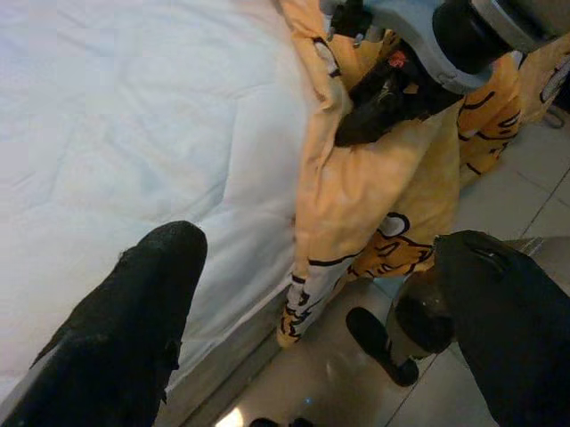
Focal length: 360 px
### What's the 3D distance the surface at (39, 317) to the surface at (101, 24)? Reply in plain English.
My estimate is 0.241 m.

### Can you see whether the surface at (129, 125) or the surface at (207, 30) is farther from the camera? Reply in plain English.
I'd go with the surface at (207, 30).

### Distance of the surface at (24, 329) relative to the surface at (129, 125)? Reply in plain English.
I'd say 0.147 m.

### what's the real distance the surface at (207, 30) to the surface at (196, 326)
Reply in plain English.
Around 0.242 m, point to point.

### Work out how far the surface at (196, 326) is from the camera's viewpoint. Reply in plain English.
The depth is 0.267 m.

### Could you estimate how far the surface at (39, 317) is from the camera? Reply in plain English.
Around 0.214 m.

